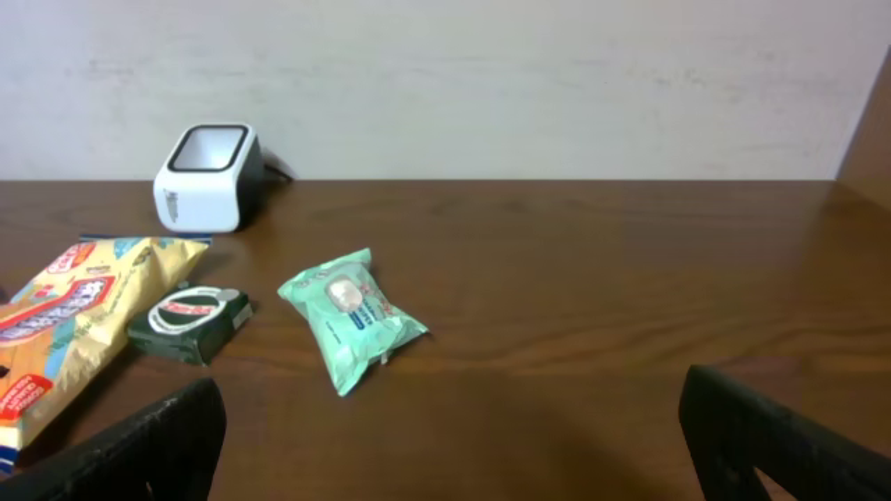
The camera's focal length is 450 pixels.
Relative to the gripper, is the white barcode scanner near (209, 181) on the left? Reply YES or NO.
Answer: YES
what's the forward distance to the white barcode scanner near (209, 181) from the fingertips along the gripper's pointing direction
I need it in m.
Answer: ~0.373 m
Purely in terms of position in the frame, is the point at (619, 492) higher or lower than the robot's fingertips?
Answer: lower
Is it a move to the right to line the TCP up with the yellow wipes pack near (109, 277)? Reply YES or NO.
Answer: NO
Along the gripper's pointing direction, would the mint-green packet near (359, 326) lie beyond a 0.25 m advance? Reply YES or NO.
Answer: NO
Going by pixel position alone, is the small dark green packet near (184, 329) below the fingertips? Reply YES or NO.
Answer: NO
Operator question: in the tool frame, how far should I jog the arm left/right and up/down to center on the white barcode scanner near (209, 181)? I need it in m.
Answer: left: 0.240 m / down: 0.057 m
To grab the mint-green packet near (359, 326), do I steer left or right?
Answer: left
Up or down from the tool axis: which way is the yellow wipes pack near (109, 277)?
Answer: down
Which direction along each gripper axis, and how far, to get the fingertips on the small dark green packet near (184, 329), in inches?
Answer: left: 7.2 in / down: 4.4 in / forward: 7.6 in
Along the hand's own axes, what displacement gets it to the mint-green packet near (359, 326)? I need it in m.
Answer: left: 0.058 m / down: 0.108 m / forward: 0.191 m
